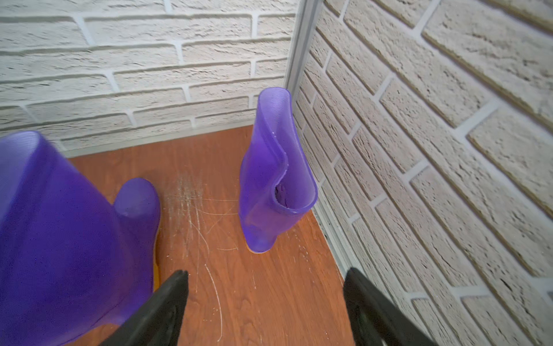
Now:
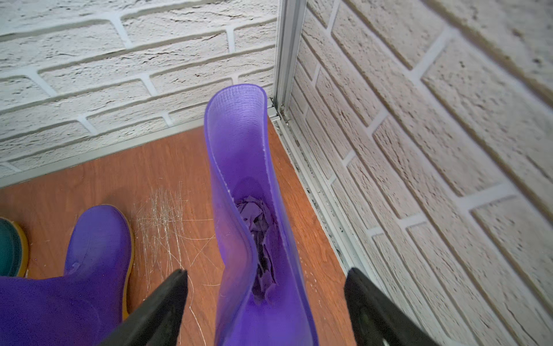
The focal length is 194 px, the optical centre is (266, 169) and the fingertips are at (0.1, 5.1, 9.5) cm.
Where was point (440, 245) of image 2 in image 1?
[395, 213]
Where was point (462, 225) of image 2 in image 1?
[406, 193]
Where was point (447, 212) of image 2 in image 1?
[398, 186]
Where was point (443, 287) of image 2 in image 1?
[399, 247]
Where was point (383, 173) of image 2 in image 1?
[359, 167]
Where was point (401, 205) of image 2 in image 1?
[371, 189]
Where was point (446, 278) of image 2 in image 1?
[400, 238]
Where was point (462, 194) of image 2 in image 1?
[404, 171]
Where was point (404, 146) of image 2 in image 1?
[371, 144]
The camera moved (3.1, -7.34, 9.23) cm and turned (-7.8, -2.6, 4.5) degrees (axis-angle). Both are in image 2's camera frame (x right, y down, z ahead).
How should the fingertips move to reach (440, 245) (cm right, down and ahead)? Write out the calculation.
Match in image 1: (395, 213)
Lens distortion: small
Corrected for the turn = (395, 213) rotated by (7.8, 2.6, -4.5) degrees = (408, 176)
Parallax in y = 176 - 245 = -69 px
Pixels from centre = 176 - 169 = 7 px
Depth = (focal length × move down - pixels from centre × move ahead) / parallax = (194 × (-7.34) - 7 × 9.23) / (-69) = (-1423.96 - 64.61) / (-69) = -1488.57 / (-69) = 21.6 cm
Right of the camera ≈ 19.4 cm
Down from the camera ≈ 7.9 cm
From the fingertips = (right, down, depth) - fingertips = (19.4, 7.9, 21.6) - (0.1, 5.1, 9.5) = (19.3, 2.8, 12.1) cm
Between the fingers? no
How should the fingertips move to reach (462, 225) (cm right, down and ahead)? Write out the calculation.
Match in image 1: (406, 193)
Lens distortion: small
Corrected for the turn = (406, 193) rotated by (7.8, 2.6, -4.5) degrees = (420, 155)
Parallax in y = 155 - 225 = -70 px
Pixels from centre = 155 - 169 = -14 px
Depth = (focal length × move down - pixels from centre × move ahead) / parallax = (194 × (-7.34) - (-14) × 9.23) / (-70) = (-1423.96 - (-129.22)) / (-70) = -1294.74 / (-70) = 18.5 cm
Right of the camera ≈ 18.8 cm
Down from the camera ≈ 4.9 cm
From the fingertips = (right, down, depth) - fingertips = (18.8, 4.9, 18.5) - (0.1, 5.1, 9.5) = (18.7, -0.2, 9.0) cm
Between the fingers? no
